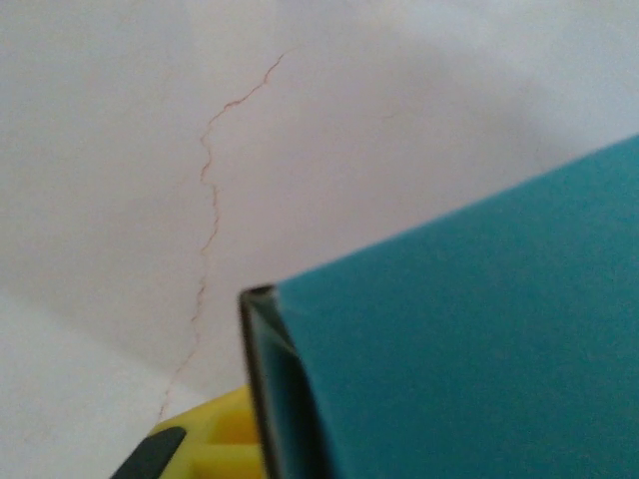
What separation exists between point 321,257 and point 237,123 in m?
0.080

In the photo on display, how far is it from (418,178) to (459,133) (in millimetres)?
40

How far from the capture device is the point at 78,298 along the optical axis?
14.6 centimetres

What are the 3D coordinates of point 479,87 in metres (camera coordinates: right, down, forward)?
(0.091, -0.087, 0.224)

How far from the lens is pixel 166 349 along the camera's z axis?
0.143 meters

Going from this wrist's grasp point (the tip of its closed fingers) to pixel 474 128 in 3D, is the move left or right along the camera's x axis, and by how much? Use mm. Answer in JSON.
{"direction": "right", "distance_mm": 81}

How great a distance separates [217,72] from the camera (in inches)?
7.98

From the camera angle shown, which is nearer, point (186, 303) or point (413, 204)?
point (186, 303)

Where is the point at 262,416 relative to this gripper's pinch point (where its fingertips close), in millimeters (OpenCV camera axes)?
(-12, -3, -24)

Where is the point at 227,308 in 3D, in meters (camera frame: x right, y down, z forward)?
(-0.036, 0.027, 0.152)

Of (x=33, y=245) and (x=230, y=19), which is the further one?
(x=230, y=19)

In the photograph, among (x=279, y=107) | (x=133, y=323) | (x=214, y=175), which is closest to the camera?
(x=133, y=323)

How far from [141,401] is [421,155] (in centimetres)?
16.2

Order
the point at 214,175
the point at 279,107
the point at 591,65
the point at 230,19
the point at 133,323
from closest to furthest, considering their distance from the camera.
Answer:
the point at 133,323 → the point at 214,175 → the point at 279,107 → the point at 230,19 → the point at 591,65

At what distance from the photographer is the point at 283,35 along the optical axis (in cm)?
22.1

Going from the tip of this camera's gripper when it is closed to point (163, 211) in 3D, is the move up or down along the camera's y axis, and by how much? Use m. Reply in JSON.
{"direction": "up", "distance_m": 0.047}

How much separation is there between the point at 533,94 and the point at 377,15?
104 mm

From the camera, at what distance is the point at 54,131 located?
0.575ft

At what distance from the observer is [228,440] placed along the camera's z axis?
0.070 m

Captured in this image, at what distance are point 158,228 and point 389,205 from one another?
0.102 meters

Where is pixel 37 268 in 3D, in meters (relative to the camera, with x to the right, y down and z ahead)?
(-0.108, 0.011, 0.149)

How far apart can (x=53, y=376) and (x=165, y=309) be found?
0.042m

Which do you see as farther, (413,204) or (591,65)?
(591,65)

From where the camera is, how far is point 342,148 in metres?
0.192

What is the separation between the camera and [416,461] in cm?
5.9

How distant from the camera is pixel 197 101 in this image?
7.59 inches

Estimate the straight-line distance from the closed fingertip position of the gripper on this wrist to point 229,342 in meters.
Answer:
0.064
